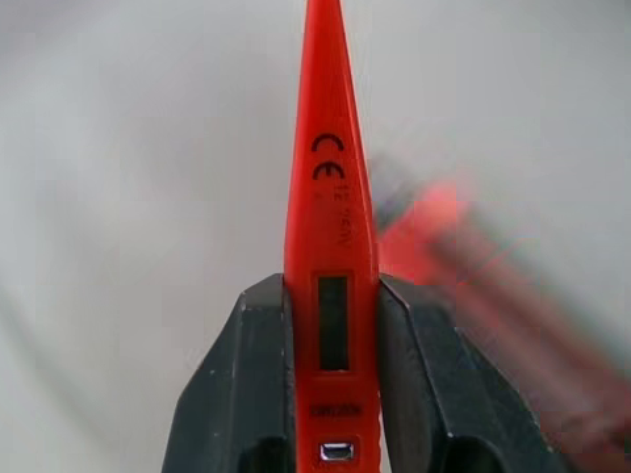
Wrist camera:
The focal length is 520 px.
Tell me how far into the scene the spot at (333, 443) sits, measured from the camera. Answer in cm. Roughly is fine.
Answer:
Roughly 9 cm.
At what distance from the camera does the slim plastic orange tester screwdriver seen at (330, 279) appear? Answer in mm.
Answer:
Somewhere near 87 mm.
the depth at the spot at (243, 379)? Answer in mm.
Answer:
Estimated at 65 mm.
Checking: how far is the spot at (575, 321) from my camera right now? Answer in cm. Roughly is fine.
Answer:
About 15 cm.
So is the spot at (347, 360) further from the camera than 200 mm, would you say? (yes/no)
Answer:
No
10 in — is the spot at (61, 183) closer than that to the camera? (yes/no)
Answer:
Yes
